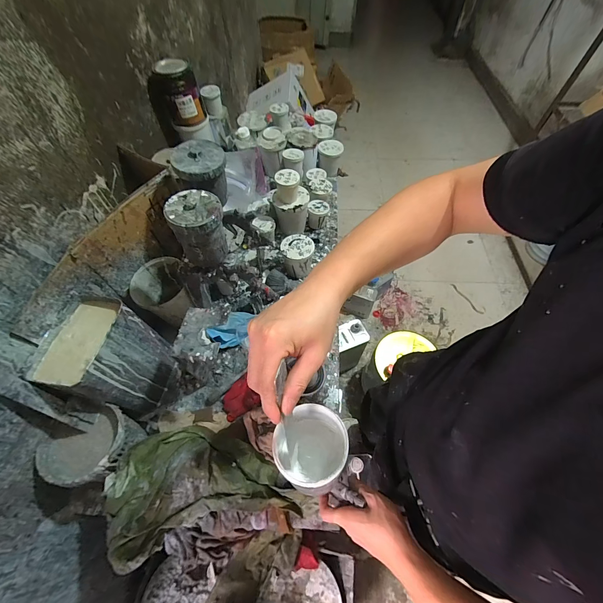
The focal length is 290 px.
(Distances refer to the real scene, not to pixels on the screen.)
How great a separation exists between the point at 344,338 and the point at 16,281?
93.2cm

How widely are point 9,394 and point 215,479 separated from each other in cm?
35.5

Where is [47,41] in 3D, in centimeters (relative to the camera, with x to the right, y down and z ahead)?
(-43.5, -44.5, 49.6)

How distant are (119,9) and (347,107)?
4.865 feet

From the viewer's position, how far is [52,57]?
50.7cm

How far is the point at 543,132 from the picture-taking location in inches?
58.86

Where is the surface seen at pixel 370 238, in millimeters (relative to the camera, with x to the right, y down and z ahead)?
(77, -70, 323)

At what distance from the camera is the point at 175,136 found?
87.8 cm

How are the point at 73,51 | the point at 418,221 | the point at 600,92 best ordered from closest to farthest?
the point at 418,221, the point at 73,51, the point at 600,92

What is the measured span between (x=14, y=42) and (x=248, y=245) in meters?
0.579

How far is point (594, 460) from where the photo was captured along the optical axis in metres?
0.185

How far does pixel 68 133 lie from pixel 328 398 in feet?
2.457

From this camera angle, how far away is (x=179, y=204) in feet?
1.684

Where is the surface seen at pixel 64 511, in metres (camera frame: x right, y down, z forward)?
(-0.456, 0.403, 0.557)

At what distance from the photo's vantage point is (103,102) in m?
0.628

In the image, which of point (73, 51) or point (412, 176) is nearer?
point (73, 51)

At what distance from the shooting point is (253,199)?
0.913 m

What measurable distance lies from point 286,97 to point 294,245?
1185 millimetres

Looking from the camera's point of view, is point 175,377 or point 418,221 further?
point 175,377

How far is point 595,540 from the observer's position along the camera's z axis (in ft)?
0.584

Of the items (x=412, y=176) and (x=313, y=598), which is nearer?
(x=313, y=598)

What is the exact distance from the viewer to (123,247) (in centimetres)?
62.2

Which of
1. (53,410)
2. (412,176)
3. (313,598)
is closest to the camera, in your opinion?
(53,410)
